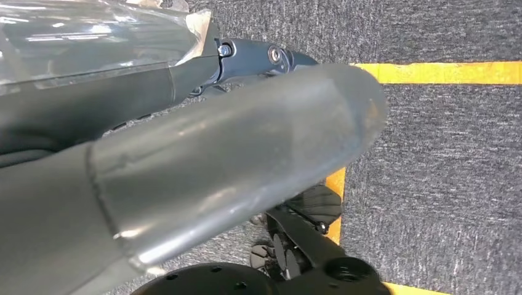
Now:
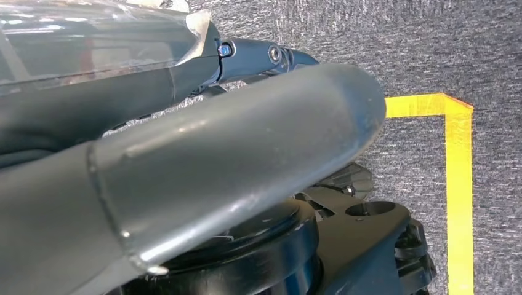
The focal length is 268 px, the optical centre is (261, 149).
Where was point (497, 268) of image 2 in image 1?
out of view
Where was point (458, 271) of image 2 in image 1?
out of view
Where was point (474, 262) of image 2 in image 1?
out of view
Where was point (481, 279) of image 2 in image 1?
out of view
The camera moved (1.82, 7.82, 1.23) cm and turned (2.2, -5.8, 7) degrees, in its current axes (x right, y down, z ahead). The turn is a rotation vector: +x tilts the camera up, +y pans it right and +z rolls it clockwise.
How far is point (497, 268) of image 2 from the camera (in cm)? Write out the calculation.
Same point in image 1: out of view, so can't triangulate
Estimated depth ≈ 49.6 cm
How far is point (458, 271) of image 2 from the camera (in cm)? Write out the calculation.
Same point in image 1: out of view, so can't triangulate
Estimated depth ≈ 51.5 cm
